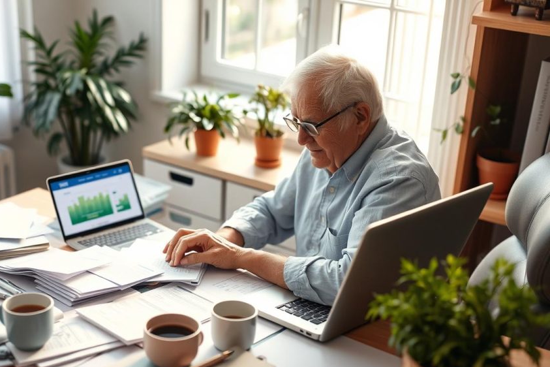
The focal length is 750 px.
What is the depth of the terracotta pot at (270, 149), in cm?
287.3
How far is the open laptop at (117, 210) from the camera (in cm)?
206.2
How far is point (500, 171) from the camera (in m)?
2.383
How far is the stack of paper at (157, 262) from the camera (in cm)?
184.6
